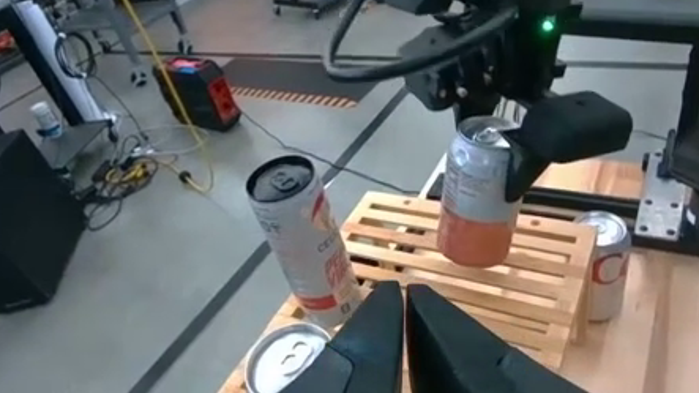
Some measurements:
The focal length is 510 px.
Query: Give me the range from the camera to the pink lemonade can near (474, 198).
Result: About 0.403 m.
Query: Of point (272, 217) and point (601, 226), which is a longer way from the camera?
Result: Point (601, 226).
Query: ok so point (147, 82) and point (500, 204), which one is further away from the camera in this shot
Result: Point (147, 82).
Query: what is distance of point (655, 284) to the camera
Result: About 0.604 m.
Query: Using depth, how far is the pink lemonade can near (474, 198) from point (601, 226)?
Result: About 0.216 m.
